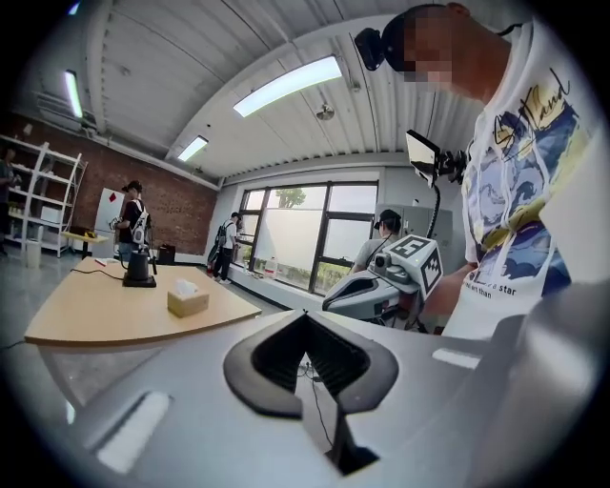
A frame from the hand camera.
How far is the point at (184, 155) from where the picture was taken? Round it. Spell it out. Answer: seven feet
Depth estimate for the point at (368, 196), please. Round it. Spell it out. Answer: eight feet
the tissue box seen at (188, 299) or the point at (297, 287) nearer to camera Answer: the tissue box seen at (188, 299)
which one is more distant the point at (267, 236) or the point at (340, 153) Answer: the point at (267, 236)
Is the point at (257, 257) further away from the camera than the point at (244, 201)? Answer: no
